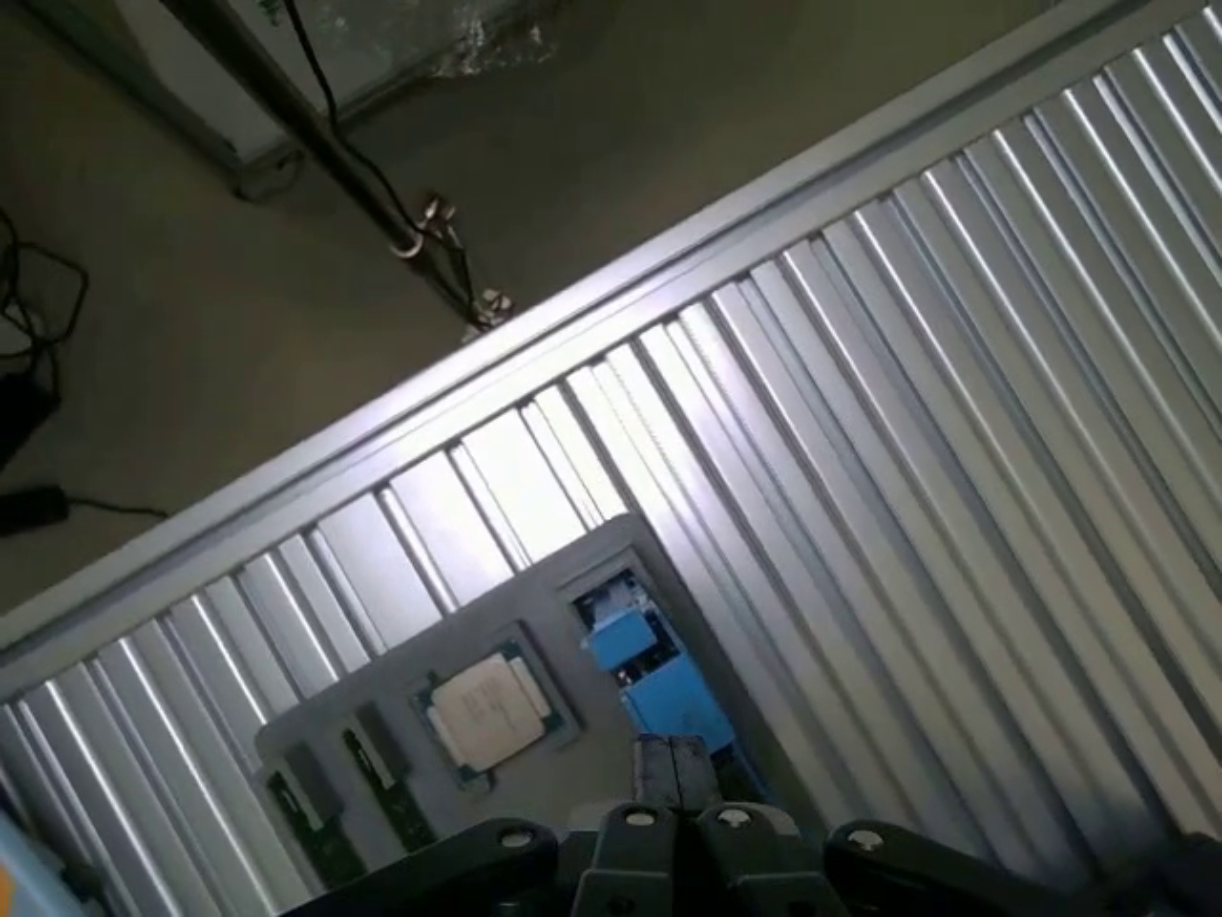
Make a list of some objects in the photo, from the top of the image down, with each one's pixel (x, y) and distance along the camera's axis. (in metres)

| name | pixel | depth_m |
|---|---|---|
| black cable | [293, 167] | 1.208 |
| blue electronic component | [627, 635] | 0.190 |
| blue electronic component | [674, 700] | 0.189 |
| gray foam tray | [571, 774] | 0.336 |
| green RAM module | [396, 801] | 0.322 |
| green RAM module | [325, 845] | 0.322 |

